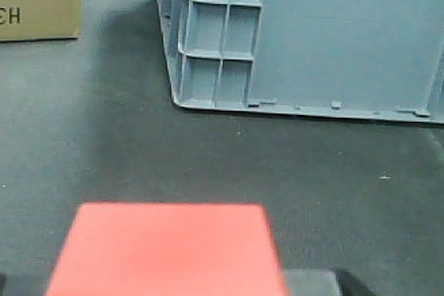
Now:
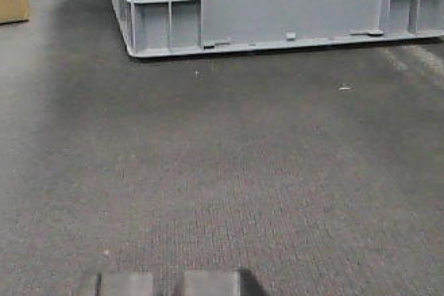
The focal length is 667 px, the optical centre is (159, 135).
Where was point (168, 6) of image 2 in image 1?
[219, 62]
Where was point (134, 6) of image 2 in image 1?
[186, 57]
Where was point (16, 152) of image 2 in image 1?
[55, 208]
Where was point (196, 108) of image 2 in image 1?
[234, 179]
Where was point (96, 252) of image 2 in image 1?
out of view
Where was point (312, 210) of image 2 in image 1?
out of view
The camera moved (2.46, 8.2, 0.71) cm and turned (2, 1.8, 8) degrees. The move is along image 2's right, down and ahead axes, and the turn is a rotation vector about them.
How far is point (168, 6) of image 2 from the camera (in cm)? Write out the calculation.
Same point in image 1: (219, 62)
Lens distortion: small
Without the rotation = (219, 62) rotated by (-2, -1.8, -8) degrees = (189, 79)
Disparity in y = 79 − 6 = 73 px
Pixels from centre = 79 − 135 = -56 px
Depth = (focal length × move down − pixels from centre × move ahead) / disparity = (667 × 8.2 − (-56) × 0.71) / 73 = (5469.4 − (-39.76)) / 73 = 5509.16 / 73 = 75.5 cm
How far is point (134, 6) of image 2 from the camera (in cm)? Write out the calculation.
Same point in image 1: (186, 57)
Lens distortion: small
Without the rotation = (186, 57) rotated by (-2, -1.8, -8) degrees = (156, 79)
Disparity in y = 79 − 6 = 73 px
Pixels from centre = 79 − 135 = -56 px
Depth = (focal length × move down − pixels from centre × move ahead) / disparity = (667 × 8.2 − (-56) × 0.71) / 73 = (5469.4 − (-39.76)) / 73 = 5509.16 / 73 = 75.5 cm
